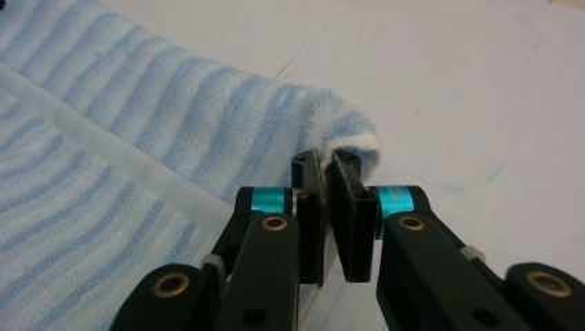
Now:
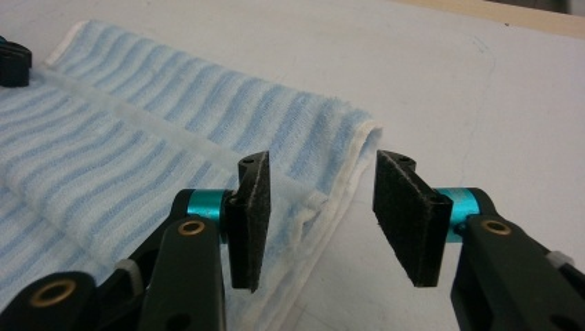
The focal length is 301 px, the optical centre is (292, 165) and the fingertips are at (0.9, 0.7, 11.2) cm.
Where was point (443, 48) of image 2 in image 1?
[483, 23]
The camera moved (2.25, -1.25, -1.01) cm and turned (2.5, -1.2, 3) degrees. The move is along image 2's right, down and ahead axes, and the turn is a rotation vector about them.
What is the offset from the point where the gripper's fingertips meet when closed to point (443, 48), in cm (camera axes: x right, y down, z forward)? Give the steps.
In image 1: (483, 23)
Lens distortion: small
Without the rotation = (483, 23) rotated by (-2.5, 1.2, -3) degrees = (481, 27)
Disparity in x = 481 − 443 = 38 px
Pixels from centre = 481 − 292 = 189 px
Depth = (focal length × move right − pixels from centre × move ahead) ÷ disparity = (301 × 2.25 − 189 × (-1.01)) ÷ 38 = (677.25 − (-190.89)) ÷ 38 = 868.14 ÷ 38 = 22.8 cm
Right of the camera ≈ 11.6 cm
Down from the camera ≈ -8.9 cm
From the fingertips = (right, down, depth) − fingertips = (11.6, -8.9, 22.8) − (0.9, 0.7, 11.2) = (10.7, -9.6, 11.6) cm
If I closed now, would that point be between the fingertips? no
